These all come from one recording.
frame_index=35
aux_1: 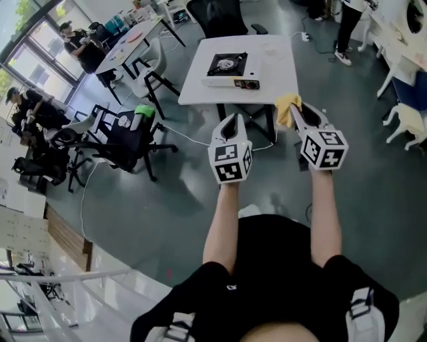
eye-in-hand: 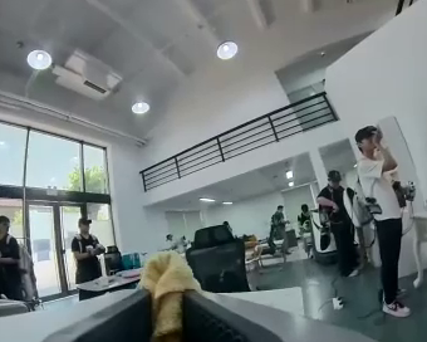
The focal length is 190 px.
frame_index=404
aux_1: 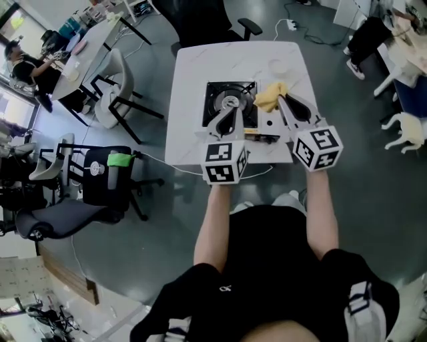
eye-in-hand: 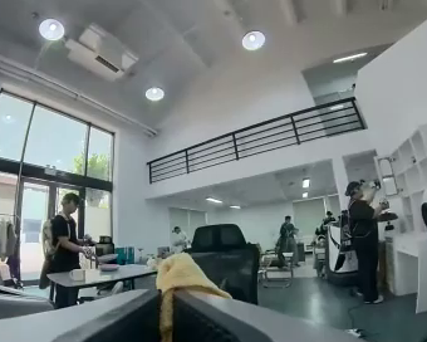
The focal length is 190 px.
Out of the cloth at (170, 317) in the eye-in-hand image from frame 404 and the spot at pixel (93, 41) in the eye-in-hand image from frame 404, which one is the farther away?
spot at pixel (93, 41) in the eye-in-hand image from frame 404
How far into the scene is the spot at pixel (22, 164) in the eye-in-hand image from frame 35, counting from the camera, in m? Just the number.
3.17
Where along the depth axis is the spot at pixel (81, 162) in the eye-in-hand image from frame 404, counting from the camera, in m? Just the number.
4.32
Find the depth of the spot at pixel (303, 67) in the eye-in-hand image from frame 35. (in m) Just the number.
4.93
